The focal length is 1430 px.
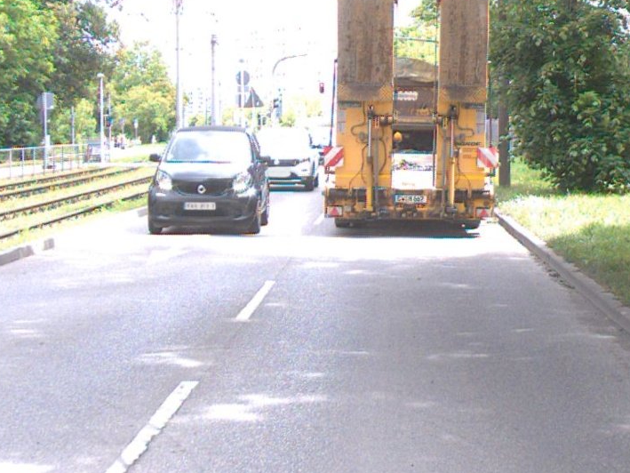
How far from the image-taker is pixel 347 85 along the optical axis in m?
20.5

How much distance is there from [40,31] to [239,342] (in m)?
66.1

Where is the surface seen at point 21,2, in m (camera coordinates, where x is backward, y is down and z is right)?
(-74.37, -11.48, -14.99)

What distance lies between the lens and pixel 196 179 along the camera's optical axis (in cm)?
2170

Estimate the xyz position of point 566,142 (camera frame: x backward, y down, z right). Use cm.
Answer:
(-2937, -184, 520)

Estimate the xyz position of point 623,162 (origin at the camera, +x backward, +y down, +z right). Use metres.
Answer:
(-29.03, -1.43, 6.31)

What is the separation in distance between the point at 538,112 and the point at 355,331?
726 inches

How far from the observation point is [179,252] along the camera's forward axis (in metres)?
18.4

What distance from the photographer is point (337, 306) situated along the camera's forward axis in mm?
12945

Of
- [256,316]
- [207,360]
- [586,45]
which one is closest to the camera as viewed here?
[207,360]

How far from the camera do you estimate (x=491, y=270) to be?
16119 millimetres

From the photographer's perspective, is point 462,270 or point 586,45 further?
point 586,45

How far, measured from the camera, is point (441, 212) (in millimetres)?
20855

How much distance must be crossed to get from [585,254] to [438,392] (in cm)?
742

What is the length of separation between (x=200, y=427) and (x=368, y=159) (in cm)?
1337

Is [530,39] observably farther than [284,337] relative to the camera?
Yes

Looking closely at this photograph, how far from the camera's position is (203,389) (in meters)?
8.76

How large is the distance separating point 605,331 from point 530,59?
1872 centimetres

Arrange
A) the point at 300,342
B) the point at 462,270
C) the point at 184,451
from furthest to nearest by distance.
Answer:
the point at 462,270 → the point at 300,342 → the point at 184,451

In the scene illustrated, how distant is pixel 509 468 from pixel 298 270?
9.32m

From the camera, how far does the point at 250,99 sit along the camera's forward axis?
2235 inches

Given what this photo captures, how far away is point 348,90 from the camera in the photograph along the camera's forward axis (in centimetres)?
2057

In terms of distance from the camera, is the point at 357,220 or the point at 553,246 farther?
the point at 357,220
